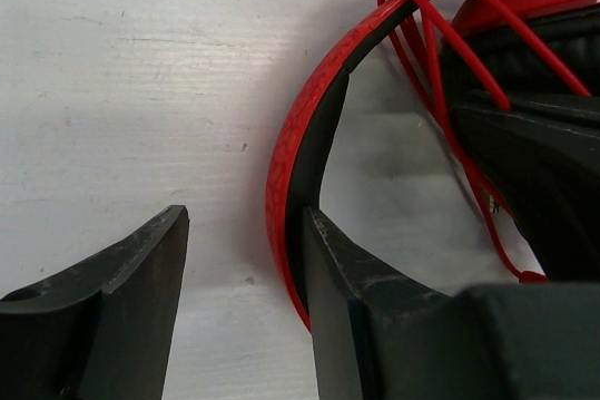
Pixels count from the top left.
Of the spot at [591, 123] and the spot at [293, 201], the spot at [591, 123] is higher.
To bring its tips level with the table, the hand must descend 27 mm.
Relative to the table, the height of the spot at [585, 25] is 73 mm.
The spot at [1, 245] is 0 mm above the table.
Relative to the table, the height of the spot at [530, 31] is 65 mm.
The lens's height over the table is 170 mm.
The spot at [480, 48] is 48 mm above the table.
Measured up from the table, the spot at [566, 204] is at 84 mm.
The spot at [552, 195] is 80 mm above the table.
